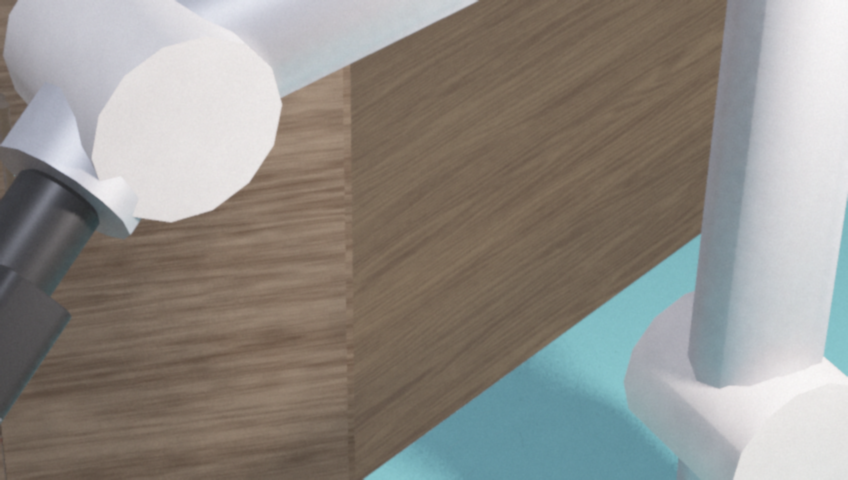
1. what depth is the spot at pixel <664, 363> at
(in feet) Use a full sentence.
Along the camera's viewing axis, the spot at pixel <664, 363> is 5.0 ft out.
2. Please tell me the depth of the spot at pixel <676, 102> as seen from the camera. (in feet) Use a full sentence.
The spot at pixel <676, 102> appears at a camera distance of 11.1 ft.
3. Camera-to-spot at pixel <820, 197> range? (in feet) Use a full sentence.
Judging by eye, the spot at pixel <820, 197> is 4.7 ft from the camera.
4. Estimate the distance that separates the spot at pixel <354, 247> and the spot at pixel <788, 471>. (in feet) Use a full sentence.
The distance from the spot at pixel <354, 247> to the spot at pixel <788, 471> is 5.4 ft.
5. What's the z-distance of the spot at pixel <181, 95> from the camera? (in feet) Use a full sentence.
Seen from the camera, the spot at pixel <181, 95> lies at a depth of 4.2 ft.
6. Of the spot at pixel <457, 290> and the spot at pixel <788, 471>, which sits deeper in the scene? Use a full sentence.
Given the spot at pixel <457, 290> and the spot at pixel <788, 471>, the farther one from the lens is the spot at pixel <457, 290>.
